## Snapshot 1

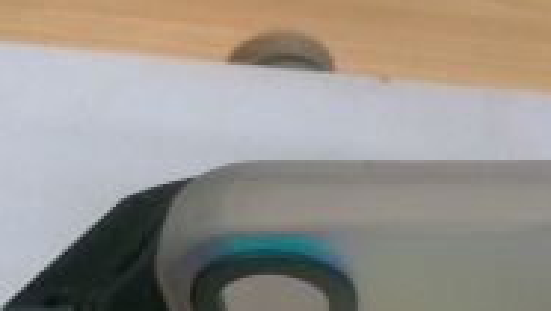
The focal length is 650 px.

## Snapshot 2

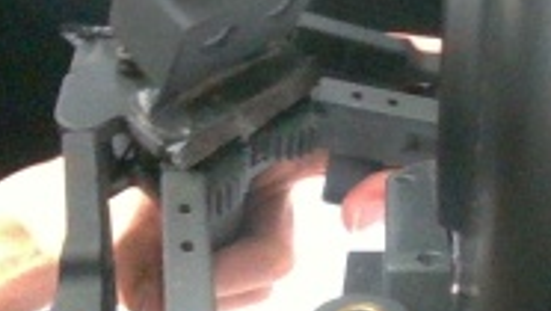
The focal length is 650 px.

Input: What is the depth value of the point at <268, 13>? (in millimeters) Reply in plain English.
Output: Its depth is about 178 millimeters.
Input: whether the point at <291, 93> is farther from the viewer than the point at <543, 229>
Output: Yes
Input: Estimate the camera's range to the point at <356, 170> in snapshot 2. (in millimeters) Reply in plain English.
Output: I'd estimate 185 millimeters.
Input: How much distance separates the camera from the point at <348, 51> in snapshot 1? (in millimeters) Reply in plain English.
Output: I'd estimate 300 millimeters.
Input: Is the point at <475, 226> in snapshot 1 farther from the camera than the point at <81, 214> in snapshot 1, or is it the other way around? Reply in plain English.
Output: The point at <81, 214> in snapshot 1 sits farther back.
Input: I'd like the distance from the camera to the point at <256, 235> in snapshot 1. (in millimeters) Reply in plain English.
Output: 66 millimeters.
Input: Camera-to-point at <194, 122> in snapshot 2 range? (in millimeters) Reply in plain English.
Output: 171 millimeters, roughly.
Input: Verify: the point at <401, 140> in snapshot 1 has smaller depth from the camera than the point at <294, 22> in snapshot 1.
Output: Yes
